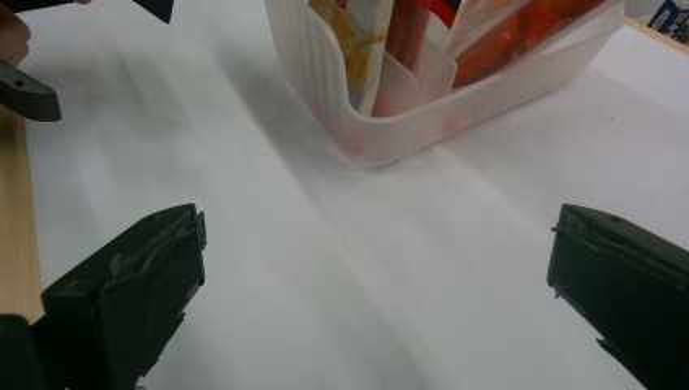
farther from camera: point 77,104 or point 400,275?
point 77,104
Can you tell how far point 151,77 is from the camera?
11.0 in
Do you think point 572,233 or point 155,148 is closer to the camera?
point 572,233
As seen in the photo, which lies farther from the camera: point 176,109 or point 359,125?
point 176,109
what is distance between point 176,109 and point 77,104
2.9 in
What's the as-the-crow-flies distance from point 400,275 to point 572,233?
4.5 in
How far is point 155,148 located from point 151,77?
3.2 in
